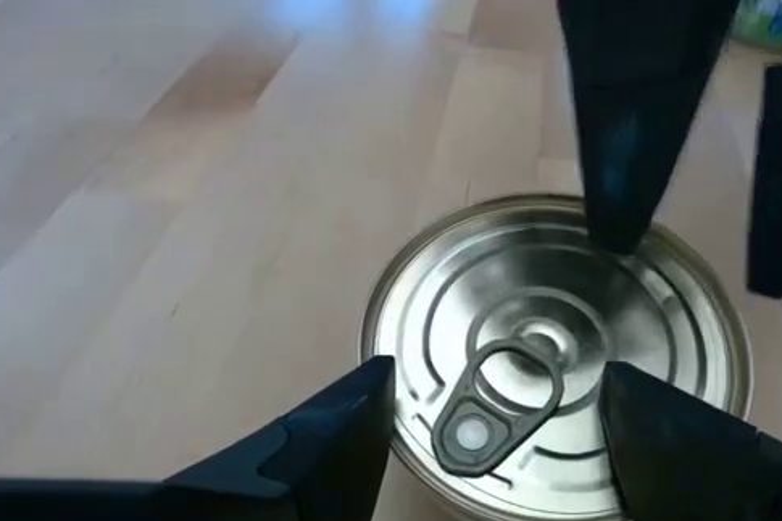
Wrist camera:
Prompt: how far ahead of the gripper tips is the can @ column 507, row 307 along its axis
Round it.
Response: 1 centimetre.

